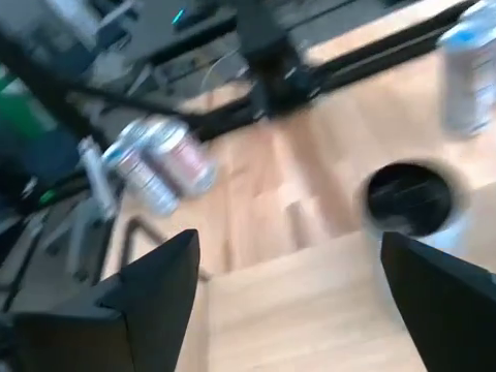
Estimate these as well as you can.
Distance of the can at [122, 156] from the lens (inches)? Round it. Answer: 19
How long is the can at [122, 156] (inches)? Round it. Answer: 6
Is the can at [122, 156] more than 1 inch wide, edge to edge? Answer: yes
